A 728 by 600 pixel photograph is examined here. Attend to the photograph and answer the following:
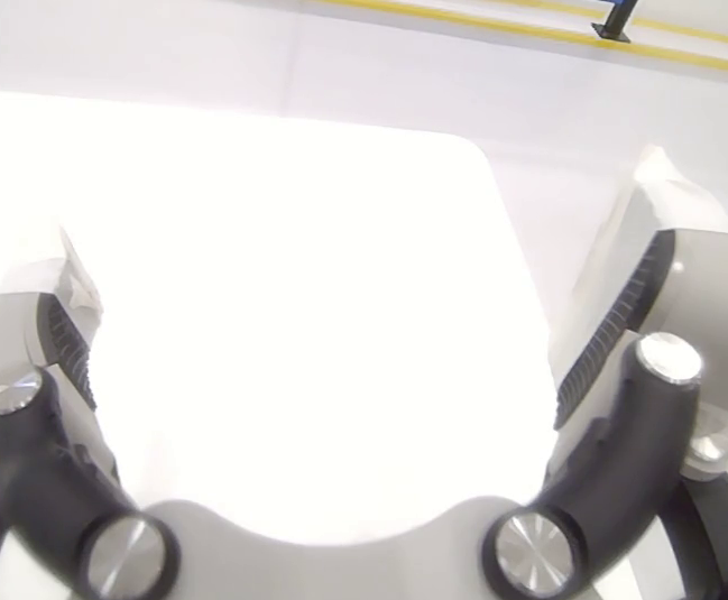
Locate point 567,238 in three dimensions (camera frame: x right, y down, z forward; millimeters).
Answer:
(533, -160, 1422)

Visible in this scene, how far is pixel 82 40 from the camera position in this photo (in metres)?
1.520

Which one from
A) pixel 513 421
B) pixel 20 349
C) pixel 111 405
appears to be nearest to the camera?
pixel 20 349

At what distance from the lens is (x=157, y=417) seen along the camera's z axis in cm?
28.7

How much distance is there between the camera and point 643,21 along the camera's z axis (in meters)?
2.137

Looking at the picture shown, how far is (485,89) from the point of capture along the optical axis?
172.4 centimetres

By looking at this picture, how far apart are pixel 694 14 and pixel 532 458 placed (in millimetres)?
2583

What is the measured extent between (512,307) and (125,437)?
9.54 inches

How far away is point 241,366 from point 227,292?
51 mm

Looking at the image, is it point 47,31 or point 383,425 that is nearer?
point 383,425

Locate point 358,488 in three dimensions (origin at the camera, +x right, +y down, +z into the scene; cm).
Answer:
(-0.3, 9.1, 28.5)

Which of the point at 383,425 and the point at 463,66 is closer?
the point at 383,425

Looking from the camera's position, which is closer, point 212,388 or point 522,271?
point 212,388

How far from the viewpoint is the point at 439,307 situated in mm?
357

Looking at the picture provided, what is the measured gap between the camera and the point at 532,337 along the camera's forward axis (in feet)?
1.170

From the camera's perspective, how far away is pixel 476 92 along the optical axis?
1708 millimetres

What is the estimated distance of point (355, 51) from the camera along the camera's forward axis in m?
1.722

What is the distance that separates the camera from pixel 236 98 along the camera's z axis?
1.485m

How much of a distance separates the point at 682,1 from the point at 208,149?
8.157ft

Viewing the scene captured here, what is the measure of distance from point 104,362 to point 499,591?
284mm

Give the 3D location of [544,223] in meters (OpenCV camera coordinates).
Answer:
(0.480, -0.200, 1.434)

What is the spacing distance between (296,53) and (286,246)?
4.960ft

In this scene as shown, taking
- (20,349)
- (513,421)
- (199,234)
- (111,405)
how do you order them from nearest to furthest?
(20,349) < (111,405) < (513,421) < (199,234)
